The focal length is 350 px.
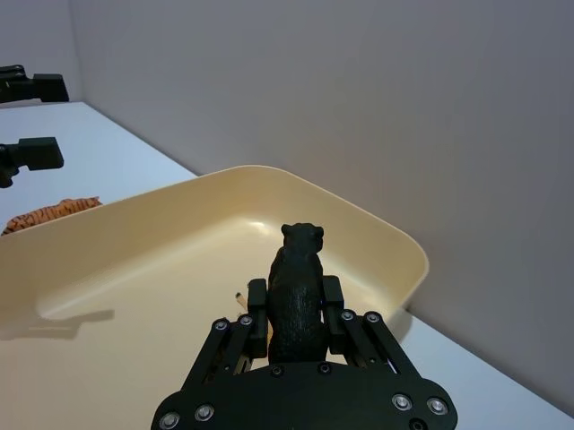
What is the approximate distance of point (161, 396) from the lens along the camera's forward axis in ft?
0.854

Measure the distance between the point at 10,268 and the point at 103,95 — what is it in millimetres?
483

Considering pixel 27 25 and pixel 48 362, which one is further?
pixel 27 25

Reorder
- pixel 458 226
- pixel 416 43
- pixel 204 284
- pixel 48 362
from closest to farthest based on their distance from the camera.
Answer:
pixel 48 362, pixel 416 43, pixel 458 226, pixel 204 284

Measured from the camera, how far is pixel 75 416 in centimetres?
24.0

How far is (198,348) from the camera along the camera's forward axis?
29.7 cm

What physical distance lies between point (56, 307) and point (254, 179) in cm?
23.9

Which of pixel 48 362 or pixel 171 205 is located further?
pixel 171 205

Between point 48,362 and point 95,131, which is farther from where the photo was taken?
point 95,131

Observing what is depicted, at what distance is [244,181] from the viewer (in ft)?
1.406

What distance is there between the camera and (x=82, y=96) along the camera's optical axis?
27.85 inches

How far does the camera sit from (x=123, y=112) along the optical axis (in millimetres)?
631

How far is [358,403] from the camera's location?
0.334ft

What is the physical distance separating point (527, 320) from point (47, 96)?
0.436 metres

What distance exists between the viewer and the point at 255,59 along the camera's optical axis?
1.331ft

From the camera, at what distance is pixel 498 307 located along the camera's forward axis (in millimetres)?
320

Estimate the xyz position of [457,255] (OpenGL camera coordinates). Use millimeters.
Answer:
(159, -38, -330)

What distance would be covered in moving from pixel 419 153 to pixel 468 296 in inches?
5.69

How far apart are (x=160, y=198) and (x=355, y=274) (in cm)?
22.3

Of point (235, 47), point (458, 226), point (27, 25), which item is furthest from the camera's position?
point (27, 25)

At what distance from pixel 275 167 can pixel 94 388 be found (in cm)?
29.3

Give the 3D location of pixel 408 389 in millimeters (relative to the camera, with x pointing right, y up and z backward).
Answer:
(36, -53, -105)

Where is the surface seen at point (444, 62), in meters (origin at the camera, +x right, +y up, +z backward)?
(0.127, 0.125, -0.285)
